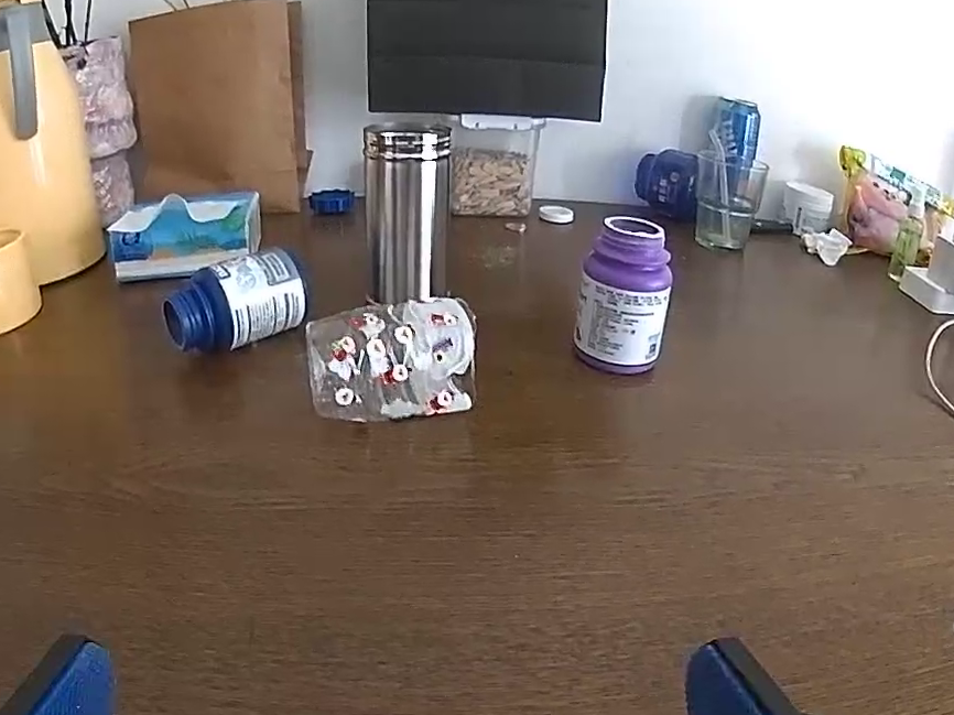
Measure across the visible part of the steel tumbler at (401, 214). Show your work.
True size ≈ 5.8 cm
Endpoints: (366, 214), (448, 214)
Size in pixels = 448 - 366 = 82 px
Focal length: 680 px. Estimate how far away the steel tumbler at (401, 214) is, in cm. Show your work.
Distance = focal length × true size / size in pixels = 680 × 5.8 / 82 = 48.1 cm
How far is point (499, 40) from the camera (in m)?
0.591
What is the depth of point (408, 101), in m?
0.630
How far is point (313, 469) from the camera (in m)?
0.367
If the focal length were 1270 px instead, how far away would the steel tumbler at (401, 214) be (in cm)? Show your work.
Distance = focal length × true size / size in pixels = 1270 × 5.8 / 82 = 89.8 cm
